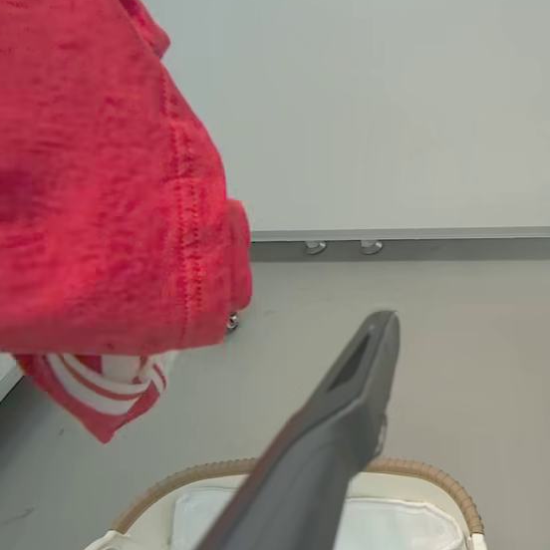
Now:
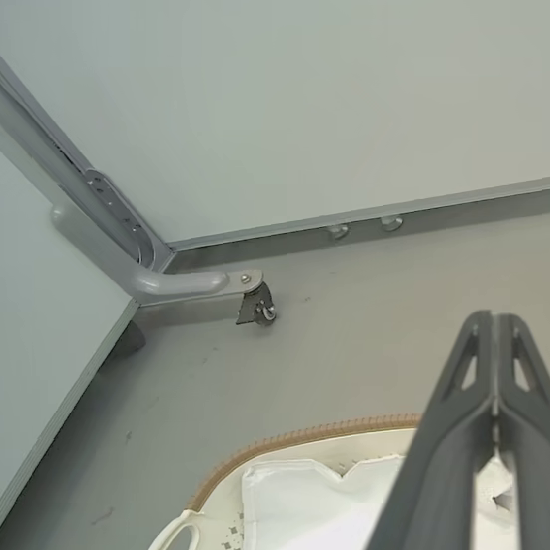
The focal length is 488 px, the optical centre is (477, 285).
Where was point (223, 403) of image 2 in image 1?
[168, 410]
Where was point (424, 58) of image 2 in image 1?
[429, 95]
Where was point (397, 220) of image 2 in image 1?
[376, 244]
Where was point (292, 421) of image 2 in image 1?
[238, 441]
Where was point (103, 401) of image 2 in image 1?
[38, 390]
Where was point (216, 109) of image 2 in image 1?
[210, 109]
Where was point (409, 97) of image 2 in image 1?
[407, 129]
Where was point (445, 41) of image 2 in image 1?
[452, 82]
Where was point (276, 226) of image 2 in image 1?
[252, 234]
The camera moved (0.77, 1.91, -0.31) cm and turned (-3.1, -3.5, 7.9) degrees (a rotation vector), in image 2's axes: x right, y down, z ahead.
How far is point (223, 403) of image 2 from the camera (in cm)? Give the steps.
In image 1: (168, 410)
Lens distortion: too large to triangulate
Depth ≈ 66.9 cm
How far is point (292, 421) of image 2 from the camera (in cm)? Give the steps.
In image 1: (238, 441)
Lens distortion: small
With the camera's turn undone = (238, 441) rotated by (3.1, 3.5, -7.9) degrees = (298, 437)
Shift in y = 437 - 421 = 16 px
Pixels from centre = 437 - 285 = 152 px
Depth = (focal length × move down - pixels from centre × move ahead) / shift = (488 × 1.91 - 152 × (-0.31)) / 16 = (932.08 - (-47.12)) / 16 = 979.2 / 16 = 61.2 cm
